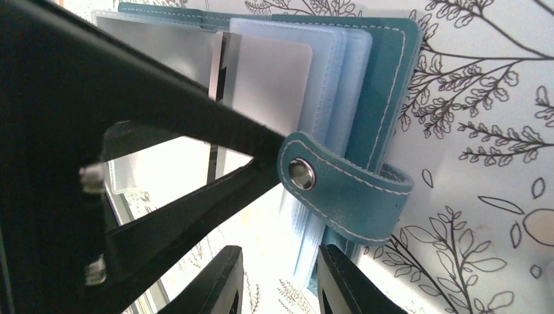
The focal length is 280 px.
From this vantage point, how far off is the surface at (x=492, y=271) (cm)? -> 7.4 cm.
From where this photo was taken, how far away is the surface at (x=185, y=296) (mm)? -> 61 mm.
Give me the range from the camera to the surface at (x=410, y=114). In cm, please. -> 8.3 cm.
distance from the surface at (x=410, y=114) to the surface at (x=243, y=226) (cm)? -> 10.1 cm.
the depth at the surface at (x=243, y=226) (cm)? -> 15.0 cm.
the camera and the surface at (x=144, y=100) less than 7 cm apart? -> Yes.
